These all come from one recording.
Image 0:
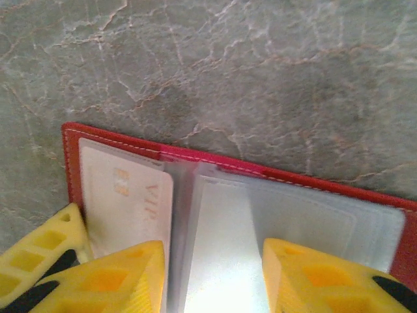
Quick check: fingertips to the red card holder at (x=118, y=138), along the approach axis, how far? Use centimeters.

approximately 4.0 cm

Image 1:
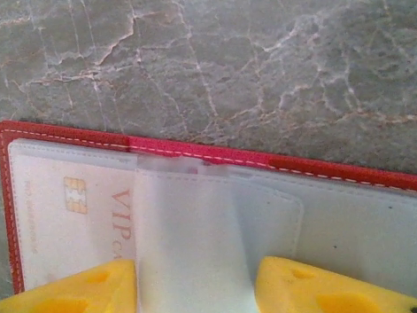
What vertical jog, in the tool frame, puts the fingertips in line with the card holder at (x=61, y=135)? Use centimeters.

up by 2.4 cm

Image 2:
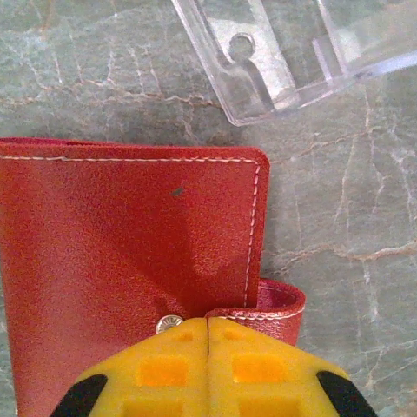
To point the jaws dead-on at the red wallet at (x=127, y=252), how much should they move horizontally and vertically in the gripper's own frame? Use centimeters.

left by 2.1 cm, up by 2.3 cm

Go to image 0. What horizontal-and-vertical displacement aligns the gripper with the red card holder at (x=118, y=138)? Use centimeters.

left by 4.3 cm, up by 2.8 cm

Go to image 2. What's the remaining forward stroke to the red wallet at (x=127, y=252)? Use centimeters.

approximately 0.5 cm

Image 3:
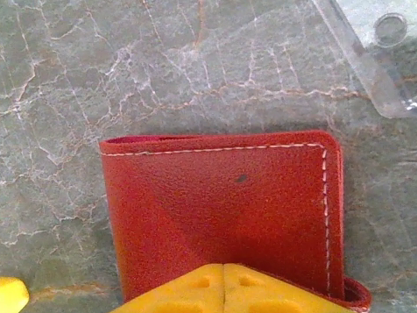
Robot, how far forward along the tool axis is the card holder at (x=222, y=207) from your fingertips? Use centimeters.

approximately 1.0 cm

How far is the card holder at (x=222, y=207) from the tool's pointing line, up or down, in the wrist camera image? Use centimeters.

up by 1.7 cm

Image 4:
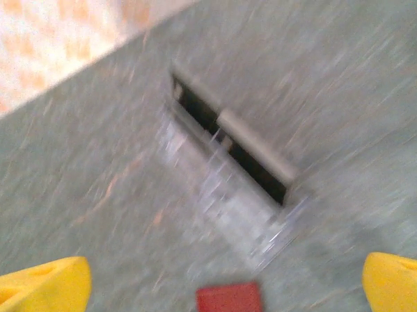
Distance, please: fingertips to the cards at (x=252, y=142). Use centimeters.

approximately 13.1 cm

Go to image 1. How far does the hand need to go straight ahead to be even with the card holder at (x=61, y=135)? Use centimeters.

approximately 3.7 cm

